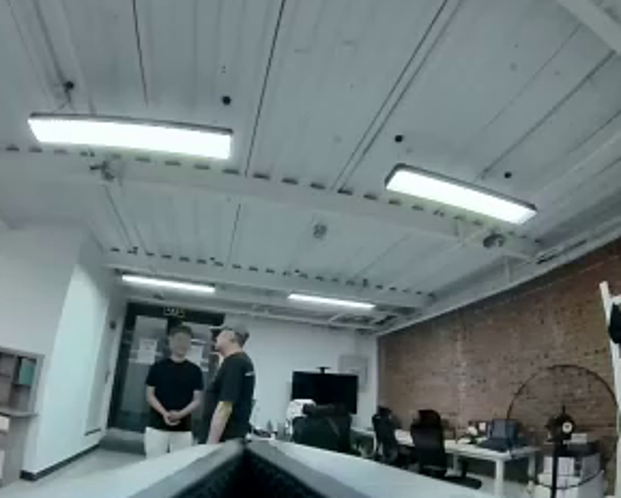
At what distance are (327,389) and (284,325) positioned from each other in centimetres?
140.9

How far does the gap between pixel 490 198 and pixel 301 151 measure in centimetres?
136.2

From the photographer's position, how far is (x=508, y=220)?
2377mm

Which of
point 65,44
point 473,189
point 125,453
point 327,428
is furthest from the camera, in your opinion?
point 125,453

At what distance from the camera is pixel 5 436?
1.810m

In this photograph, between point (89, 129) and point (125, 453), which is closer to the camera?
point (89, 129)

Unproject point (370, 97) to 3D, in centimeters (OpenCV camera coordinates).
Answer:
(38.3, -92.6, 195.3)

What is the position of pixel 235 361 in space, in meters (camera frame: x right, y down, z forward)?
(-0.465, 0.714, 1.932)

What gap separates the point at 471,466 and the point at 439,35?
4398 mm

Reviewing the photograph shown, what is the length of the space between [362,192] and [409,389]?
3.782m

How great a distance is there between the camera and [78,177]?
2.171 meters

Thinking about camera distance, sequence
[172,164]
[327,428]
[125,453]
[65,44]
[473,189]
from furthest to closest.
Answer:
1. [125,453]
2. [327,428]
3. [172,164]
4. [473,189]
5. [65,44]

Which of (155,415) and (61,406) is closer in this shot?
(155,415)

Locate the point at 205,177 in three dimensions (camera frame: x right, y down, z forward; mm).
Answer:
(-823, -590, 2490)

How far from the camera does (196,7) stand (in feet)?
4.569

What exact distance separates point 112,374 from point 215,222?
3.799 m

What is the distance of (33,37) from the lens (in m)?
1.312

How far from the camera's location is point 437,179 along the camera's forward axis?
2039mm

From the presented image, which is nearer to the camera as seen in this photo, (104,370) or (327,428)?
(327,428)

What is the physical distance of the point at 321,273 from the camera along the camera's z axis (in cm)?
456.7

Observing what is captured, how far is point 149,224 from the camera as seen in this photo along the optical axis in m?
3.359

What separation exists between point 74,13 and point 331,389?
19.455 feet

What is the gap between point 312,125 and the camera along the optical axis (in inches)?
85.41
